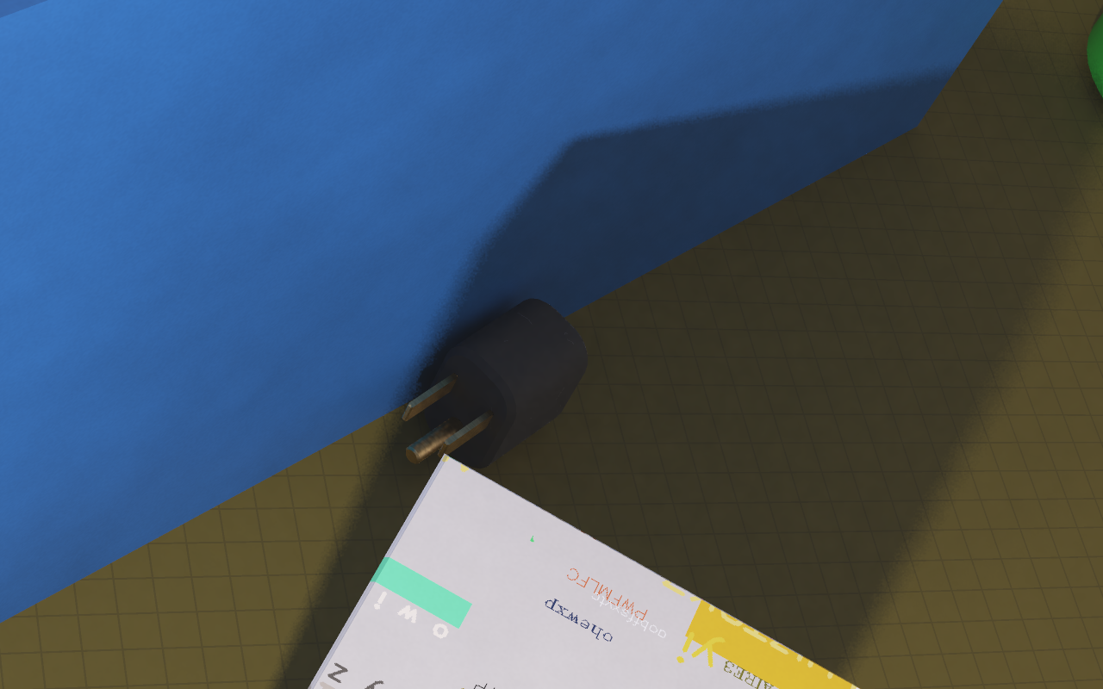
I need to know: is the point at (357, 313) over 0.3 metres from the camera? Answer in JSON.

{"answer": true}

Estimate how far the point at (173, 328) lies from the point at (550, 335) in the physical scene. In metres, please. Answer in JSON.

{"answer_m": 0.136}

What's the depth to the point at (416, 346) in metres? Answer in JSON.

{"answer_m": 0.599}

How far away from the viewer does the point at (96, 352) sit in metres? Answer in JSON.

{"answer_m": 0.477}

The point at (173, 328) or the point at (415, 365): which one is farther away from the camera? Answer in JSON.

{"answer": "point at (415, 365)"}

